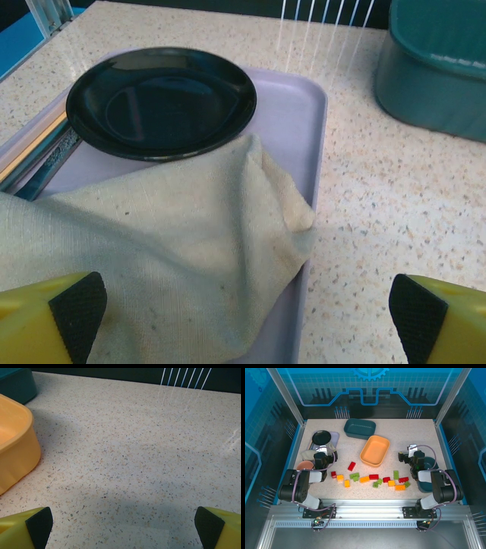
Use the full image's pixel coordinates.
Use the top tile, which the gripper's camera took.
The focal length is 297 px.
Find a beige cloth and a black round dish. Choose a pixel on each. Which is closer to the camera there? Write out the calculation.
Beige cloth: pixel (167, 250), depth ≈ 15.4 cm
Black round dish: pixel (160, 102), depth ≈ 25.1 cm
Comparison: 15.4 < 25.1
Answer: beige cloth
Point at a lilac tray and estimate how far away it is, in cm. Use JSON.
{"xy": [293, 129], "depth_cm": 24.7}
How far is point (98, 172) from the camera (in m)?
0.208
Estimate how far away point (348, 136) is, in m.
0.253
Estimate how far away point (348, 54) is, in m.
0.346
